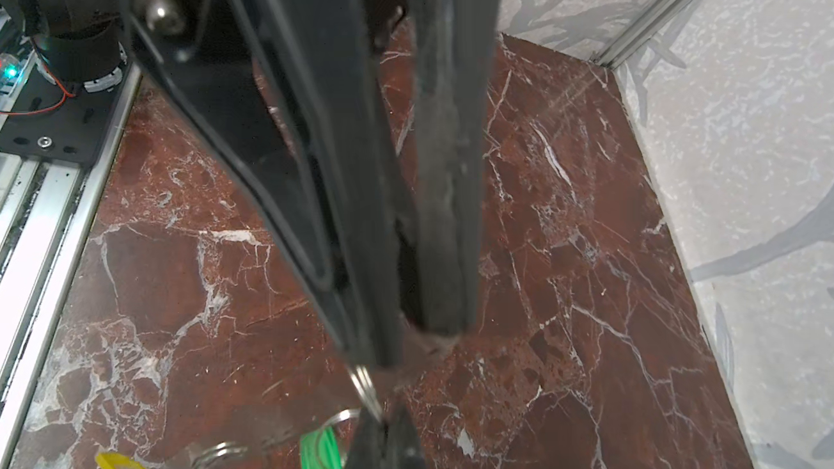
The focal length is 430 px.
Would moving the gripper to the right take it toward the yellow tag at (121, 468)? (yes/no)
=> No.
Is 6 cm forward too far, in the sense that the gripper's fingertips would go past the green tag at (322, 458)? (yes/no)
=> No.
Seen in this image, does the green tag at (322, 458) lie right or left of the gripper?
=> left
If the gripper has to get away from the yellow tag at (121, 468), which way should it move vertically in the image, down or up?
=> up
